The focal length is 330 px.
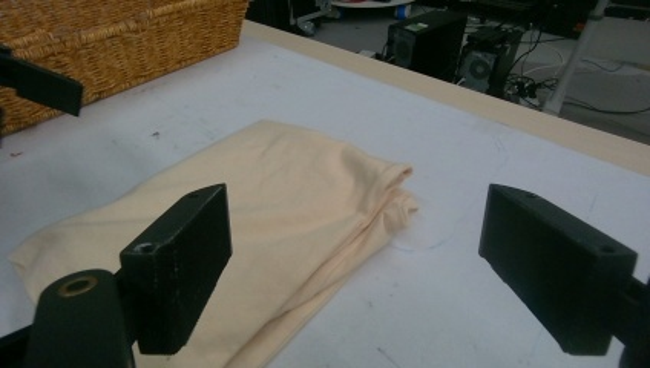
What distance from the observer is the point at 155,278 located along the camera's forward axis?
63mm

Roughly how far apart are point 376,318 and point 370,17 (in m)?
2.84

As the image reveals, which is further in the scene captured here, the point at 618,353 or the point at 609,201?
the point at 609,201

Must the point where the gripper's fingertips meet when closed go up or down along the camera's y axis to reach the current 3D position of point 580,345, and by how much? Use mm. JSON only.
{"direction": "down", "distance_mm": 27}

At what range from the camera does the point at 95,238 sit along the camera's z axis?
0.25 metres

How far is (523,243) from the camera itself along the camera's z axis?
0.08 metres

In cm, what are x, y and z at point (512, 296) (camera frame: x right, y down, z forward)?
(11.5, 6.9, 20.3)

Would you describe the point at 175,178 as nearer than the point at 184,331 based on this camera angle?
No

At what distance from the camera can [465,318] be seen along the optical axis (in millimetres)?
194

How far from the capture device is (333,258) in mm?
229

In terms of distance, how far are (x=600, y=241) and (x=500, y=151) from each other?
0.27m

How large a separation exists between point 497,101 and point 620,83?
1.90 meters

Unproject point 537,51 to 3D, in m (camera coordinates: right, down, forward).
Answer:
(1.306, -0.810, 2.029)

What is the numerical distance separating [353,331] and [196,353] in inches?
3.50

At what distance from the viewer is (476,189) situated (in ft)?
0.89

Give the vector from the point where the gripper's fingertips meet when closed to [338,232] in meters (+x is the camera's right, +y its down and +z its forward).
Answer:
(0.001, 0.029, 0.133)

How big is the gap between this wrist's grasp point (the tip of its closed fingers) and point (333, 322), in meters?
0.11

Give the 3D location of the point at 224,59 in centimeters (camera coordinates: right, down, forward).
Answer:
(-14.8, -18.5, 49.4)

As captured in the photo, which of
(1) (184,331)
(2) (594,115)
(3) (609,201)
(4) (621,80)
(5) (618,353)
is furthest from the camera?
(4) (621,80)

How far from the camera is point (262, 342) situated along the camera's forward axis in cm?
18.9

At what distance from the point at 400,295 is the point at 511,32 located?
5.161 ft

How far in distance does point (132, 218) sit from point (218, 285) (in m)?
0.10

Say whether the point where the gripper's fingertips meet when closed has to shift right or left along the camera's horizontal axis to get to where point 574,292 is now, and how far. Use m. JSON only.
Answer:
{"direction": "right", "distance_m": 0.041}

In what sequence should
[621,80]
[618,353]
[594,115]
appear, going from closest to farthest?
[618,353] < [594,115] < [621,80]

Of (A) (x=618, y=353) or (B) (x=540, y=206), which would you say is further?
(A) (x=618, y=353)

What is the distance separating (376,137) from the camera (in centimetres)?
33.1

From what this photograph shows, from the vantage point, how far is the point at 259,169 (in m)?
0.30
